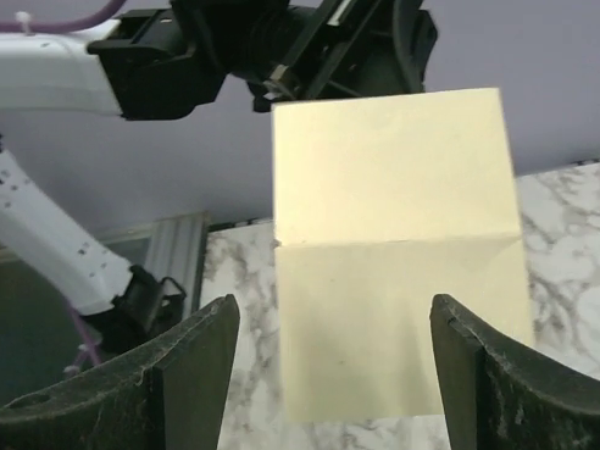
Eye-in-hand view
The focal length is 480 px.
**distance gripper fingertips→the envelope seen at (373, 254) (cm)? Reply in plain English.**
Distance from the fingertips to the envelope seen at (373, 254): 5.5 centimetres.

